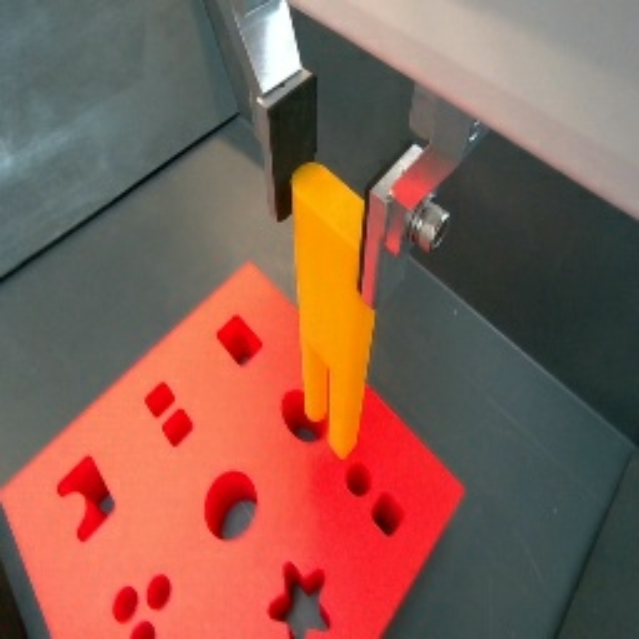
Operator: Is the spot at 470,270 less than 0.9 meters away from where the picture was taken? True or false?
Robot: true
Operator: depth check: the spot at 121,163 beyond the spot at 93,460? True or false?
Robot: true
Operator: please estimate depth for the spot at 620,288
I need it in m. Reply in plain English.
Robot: The depth of the spot at 620,288 is 0.283 meters.
